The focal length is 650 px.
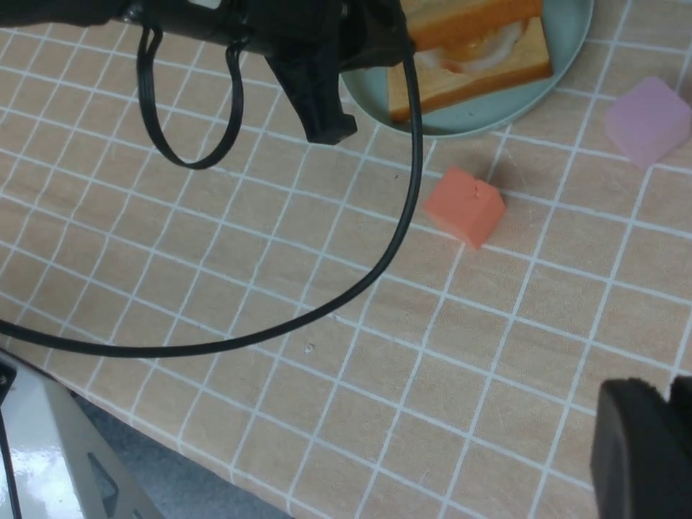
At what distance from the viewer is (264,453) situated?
17.74 inches

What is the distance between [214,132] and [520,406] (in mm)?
334

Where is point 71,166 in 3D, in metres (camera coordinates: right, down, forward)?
(-0.245, -0.083, 0.611)

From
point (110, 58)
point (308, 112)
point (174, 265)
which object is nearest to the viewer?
point (308, 112)

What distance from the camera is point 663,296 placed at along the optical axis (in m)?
0.374

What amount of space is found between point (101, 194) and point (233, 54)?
11.70 inches

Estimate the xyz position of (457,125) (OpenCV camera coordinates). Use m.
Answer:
(0.079, -0.095, 0.461)

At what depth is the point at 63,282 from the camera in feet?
1.886

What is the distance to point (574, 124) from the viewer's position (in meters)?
0.430

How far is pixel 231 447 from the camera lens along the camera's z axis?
18.23 inches

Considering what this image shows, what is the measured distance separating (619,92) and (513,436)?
0.768ft

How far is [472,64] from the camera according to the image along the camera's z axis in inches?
17.65

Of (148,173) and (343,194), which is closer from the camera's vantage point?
(343,194)

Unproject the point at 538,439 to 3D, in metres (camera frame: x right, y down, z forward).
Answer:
(0.114, 0.107, 0.379)

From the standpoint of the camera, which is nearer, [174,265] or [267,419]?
[267,419]

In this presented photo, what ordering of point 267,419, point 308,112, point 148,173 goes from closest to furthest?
1. point 308,112
2. point 267,419
3. point 148,173

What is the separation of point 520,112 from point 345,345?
0.195 m

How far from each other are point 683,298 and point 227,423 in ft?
1.025

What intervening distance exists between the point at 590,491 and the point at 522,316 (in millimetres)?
109

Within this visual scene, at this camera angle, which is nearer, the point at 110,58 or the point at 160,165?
the point at 160,165

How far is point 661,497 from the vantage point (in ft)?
0.259

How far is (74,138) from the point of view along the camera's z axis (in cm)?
62.0

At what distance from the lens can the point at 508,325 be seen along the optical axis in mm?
407
